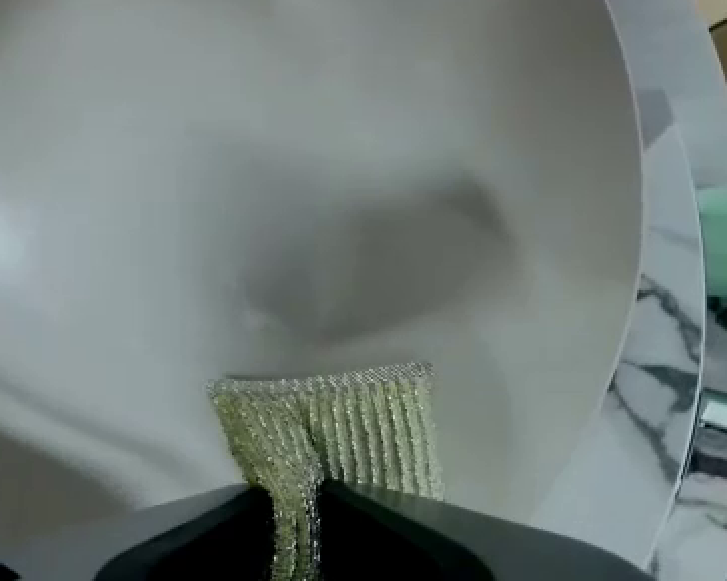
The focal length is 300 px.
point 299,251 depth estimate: 10 cm
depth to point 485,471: 9 cm
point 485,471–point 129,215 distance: 15 cm
